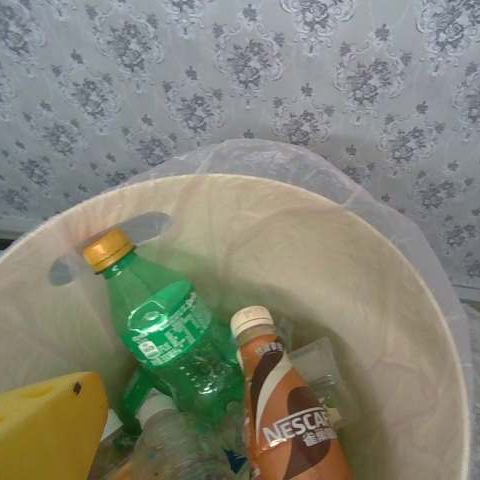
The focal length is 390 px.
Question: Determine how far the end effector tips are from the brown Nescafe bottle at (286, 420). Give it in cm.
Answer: approx. 16.1cm

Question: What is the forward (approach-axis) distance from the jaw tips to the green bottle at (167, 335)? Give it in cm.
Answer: approx. 13.9cm

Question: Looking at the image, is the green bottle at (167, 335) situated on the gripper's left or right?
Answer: left

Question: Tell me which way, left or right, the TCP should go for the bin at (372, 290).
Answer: right

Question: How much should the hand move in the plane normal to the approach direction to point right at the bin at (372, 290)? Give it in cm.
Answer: 5.5cm right, 7.7cm down

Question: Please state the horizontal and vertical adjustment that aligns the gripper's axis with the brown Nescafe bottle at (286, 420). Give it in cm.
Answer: 0.5cm left, 12.8cm down

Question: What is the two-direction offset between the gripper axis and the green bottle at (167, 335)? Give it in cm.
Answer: 8.4cm left, 9.6cm down

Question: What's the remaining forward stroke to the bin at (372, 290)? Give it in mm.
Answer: approx. 164mm

